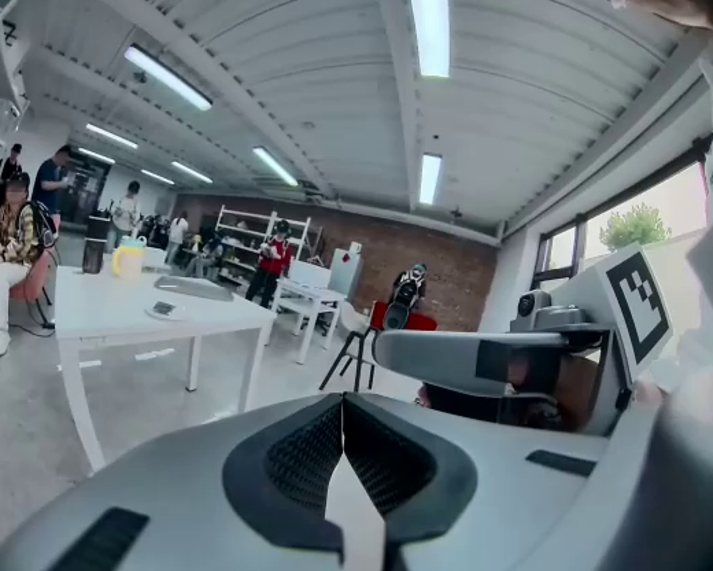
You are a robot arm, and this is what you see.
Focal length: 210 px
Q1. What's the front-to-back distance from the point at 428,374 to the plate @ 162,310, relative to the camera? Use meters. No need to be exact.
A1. Approximately 0.3 m.

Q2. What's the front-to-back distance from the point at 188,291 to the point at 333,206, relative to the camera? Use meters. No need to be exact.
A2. Approximately 3.7 m.

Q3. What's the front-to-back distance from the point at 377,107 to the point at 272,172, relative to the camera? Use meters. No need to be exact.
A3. Approximately 2.3 m.

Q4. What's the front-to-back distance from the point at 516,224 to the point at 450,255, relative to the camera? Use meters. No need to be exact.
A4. Approximately 1.1 m.

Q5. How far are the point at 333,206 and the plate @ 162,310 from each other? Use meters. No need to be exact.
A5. Looks like 4.4 m.

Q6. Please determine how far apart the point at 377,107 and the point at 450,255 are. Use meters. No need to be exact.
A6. About 3.0 m apart.

